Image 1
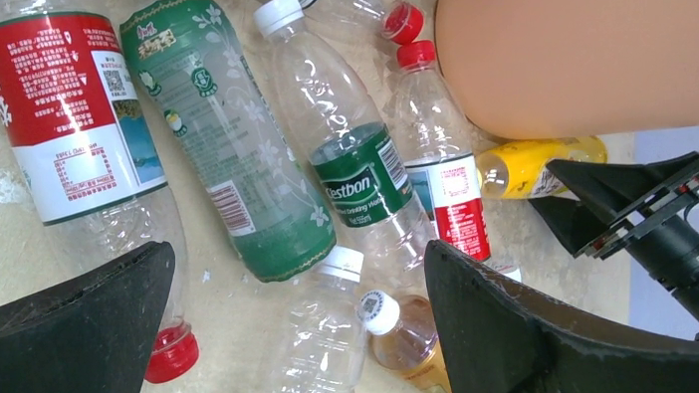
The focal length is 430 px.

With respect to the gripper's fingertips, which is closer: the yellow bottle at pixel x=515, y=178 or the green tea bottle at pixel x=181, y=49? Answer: The green tea bottle.
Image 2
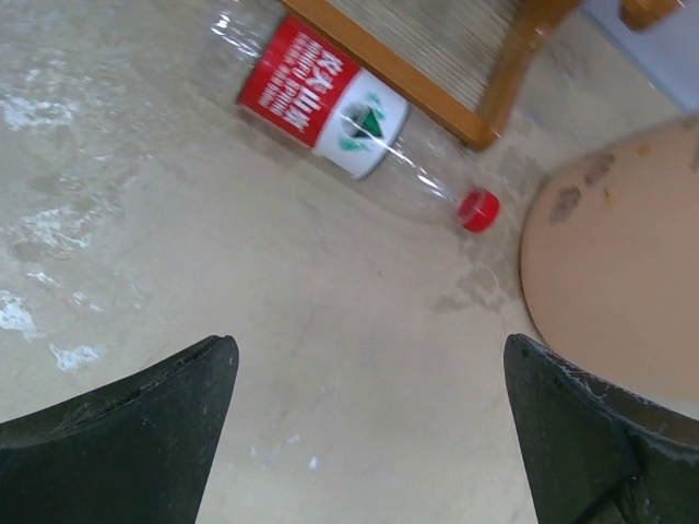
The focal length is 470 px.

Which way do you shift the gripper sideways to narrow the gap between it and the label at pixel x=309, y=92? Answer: Left.
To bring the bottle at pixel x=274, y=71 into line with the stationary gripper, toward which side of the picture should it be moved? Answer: Right.
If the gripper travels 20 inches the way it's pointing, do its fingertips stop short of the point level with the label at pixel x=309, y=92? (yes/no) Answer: No.
